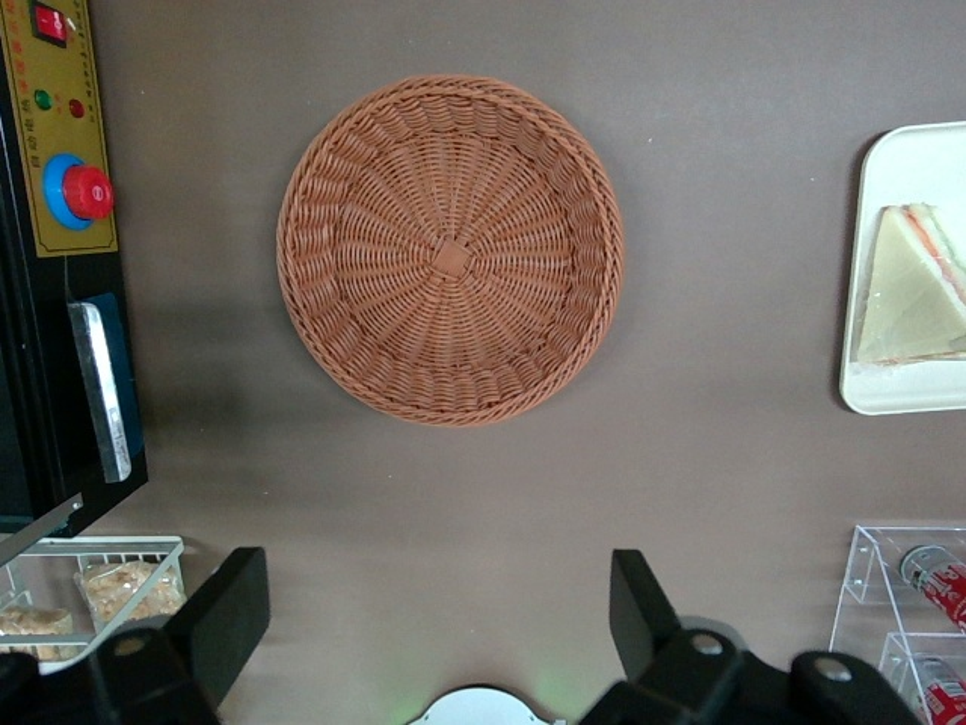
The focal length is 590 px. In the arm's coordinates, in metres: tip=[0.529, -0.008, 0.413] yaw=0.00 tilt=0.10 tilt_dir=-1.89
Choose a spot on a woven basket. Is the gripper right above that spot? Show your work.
Woven basket: at (450, 237)
Where the gripper would land: (484, 316)
Offset right in the image: about -0.029 m
Offset up in the image: about 0.072 m
Image right, in the arm's axes = (cos(yaw), sin(yaw)) = (cos(0.00), sin(0.00)) = (1.000, 0.000)
Image up, in the arm's axes = (-sin(yaw), cos(yaw)) = (0.000, 1.000)
Move = offset right * image right + offset up * image up = -0.029 * (1.000, 0.000) + 0.072 * (0.000, 1.000) = (-0.029, 0.072) m
Target = tip + move = (0.529, -0.008) + (-0.029, 0.072) = (0.500, 0.064) m
Distance to move = sqrt((-0.029)^2 + 0.072^2) = 0.078 m
Lined up (within 0.02 m)? 0.078 >= 0.02, so no
